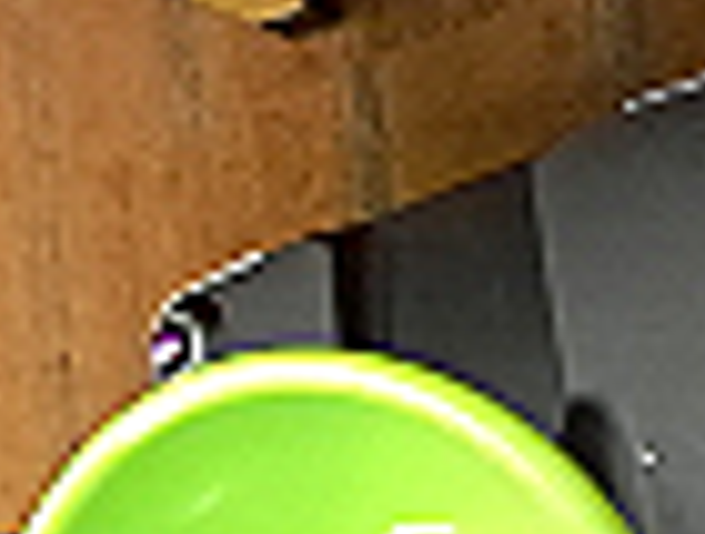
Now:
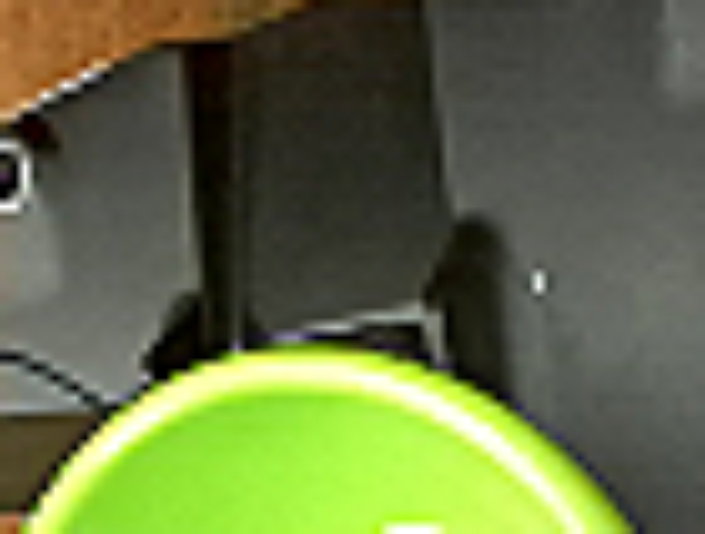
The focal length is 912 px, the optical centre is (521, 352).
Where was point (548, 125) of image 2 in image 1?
[649, 321]
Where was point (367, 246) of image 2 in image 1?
hidden
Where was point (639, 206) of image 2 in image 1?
out of view
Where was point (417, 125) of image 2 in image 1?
[532, 310]
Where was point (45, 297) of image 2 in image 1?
hidden
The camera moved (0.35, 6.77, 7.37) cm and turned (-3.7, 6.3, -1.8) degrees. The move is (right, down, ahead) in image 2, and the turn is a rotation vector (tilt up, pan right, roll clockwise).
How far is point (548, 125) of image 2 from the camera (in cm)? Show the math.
Match in image 1: (649, 321)
Lens distortion: small
With the camera's turn undone = (649, 321) rotated by (3.7, -6.3, 1.8) degrees = (550, 265)
Parallax in y = 265 - 125 = 140 px
Pixels from centre = 265 - 352 = -87 px
Depth = (focal length * move down - pixels from centre * move ahead) / parallax = (912 * 6.77 - (-87) * 7.37) / 140 = (6174.24 - (-641.19)) / 140 = 6815.43 / 140 = 48.7 cm
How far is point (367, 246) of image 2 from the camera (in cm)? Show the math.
Match in image 1: hidden, so can't triangulate
Estimated depth ≈ 56.1 cm
